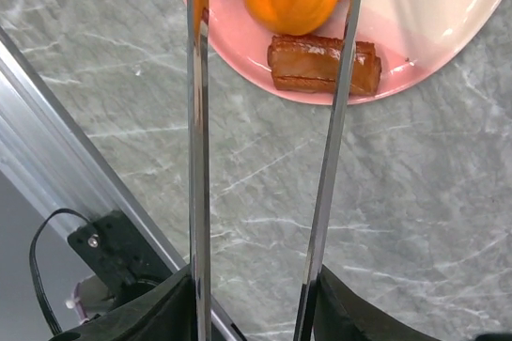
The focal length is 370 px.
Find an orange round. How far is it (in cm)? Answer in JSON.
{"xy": [296, 18], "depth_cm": 21.5}
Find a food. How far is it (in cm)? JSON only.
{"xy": [302, 61], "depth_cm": 24.1}
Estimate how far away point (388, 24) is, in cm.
23.5
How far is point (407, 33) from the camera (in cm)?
23.6
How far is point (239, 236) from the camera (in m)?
0.345
